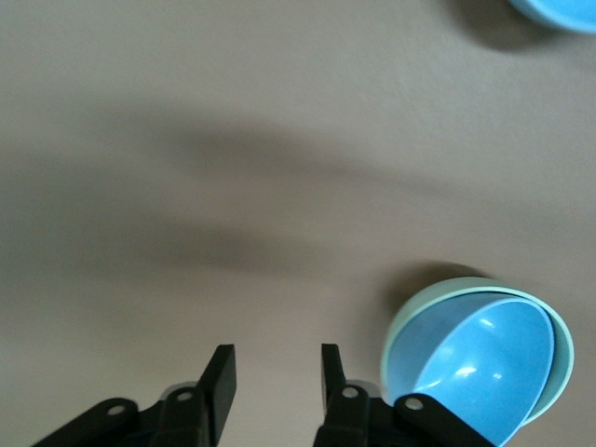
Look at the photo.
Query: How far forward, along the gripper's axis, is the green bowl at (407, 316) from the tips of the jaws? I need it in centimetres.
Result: Looks like 9 centimetres.
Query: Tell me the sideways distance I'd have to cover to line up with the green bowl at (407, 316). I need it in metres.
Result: Roughly 0.08 metres to the right for the green bowl at (407, 316).
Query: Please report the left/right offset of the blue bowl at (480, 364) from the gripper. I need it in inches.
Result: About 6 inches to the right.
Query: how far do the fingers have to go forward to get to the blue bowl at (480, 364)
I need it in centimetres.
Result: Something like 12 centimetres.
